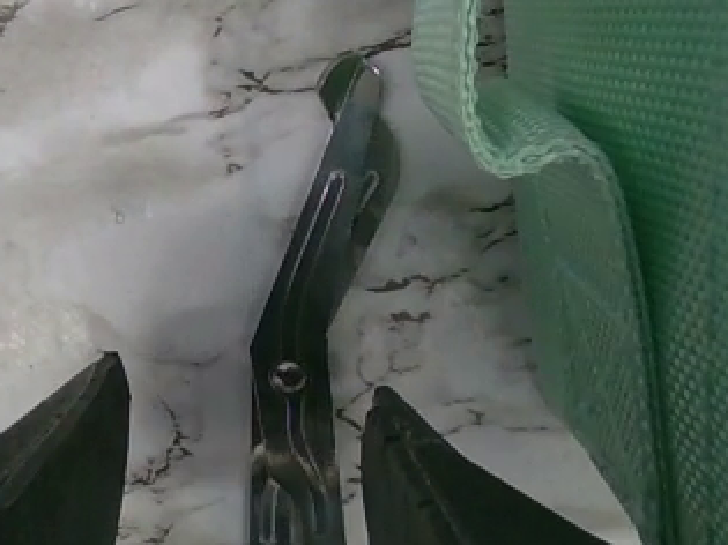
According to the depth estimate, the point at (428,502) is 94 mm from the camera.
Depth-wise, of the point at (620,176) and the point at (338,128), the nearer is the point at (620,176).
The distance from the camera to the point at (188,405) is 165 mm.
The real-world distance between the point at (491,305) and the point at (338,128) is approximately 42 mm.
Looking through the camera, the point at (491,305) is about 165 mm away.
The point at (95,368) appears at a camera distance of 148 mm.
